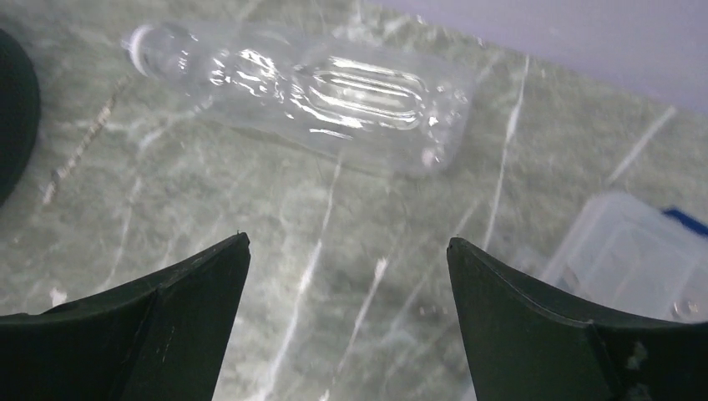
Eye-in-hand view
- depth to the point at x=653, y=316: 6.3 inches.
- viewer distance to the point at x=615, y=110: 8.9 inches.
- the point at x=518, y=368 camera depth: 3.2 inches.
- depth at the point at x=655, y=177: 8.5 inches.
